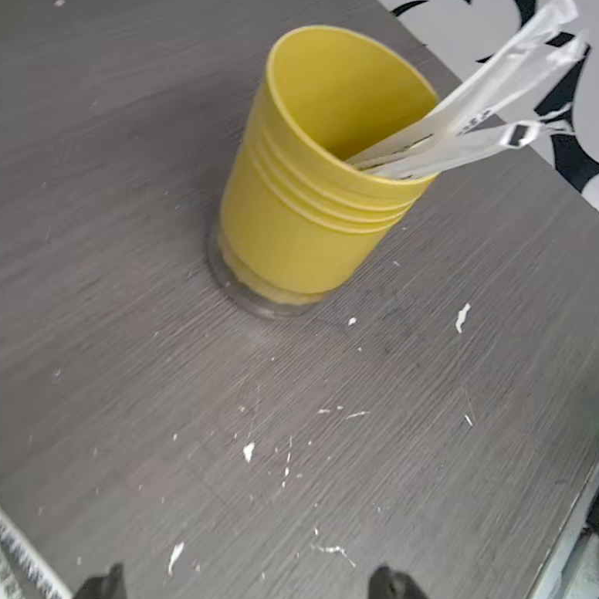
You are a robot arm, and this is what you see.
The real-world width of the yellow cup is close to 10 centimeters.
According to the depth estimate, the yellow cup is 29 centimeters from the camera.
